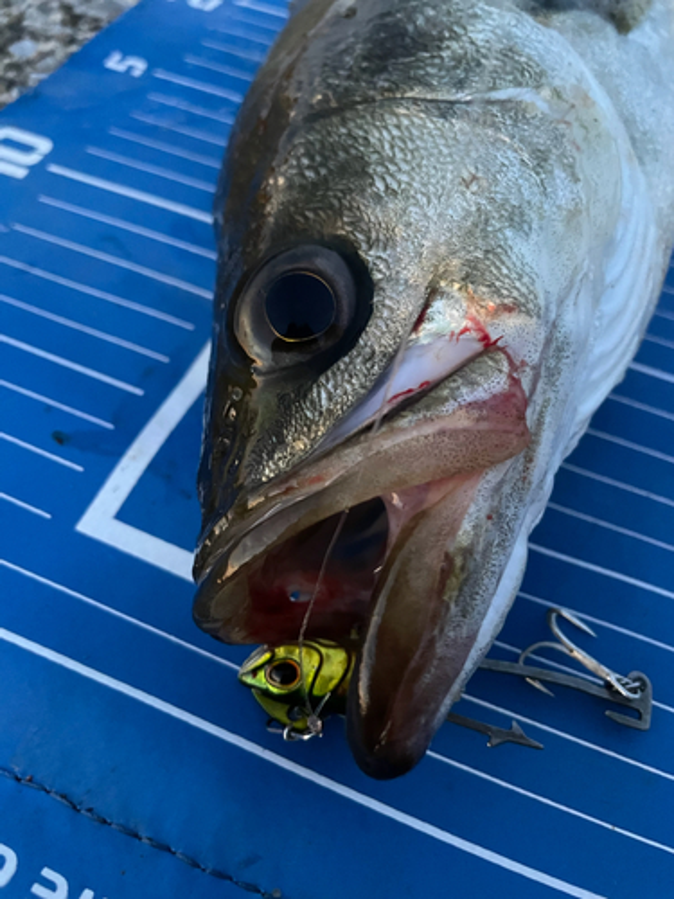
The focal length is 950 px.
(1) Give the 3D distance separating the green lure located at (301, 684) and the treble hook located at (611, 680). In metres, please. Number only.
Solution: 0.061
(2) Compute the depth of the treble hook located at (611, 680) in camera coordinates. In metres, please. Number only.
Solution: 0.183
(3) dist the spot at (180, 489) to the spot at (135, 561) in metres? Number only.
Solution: 0.019
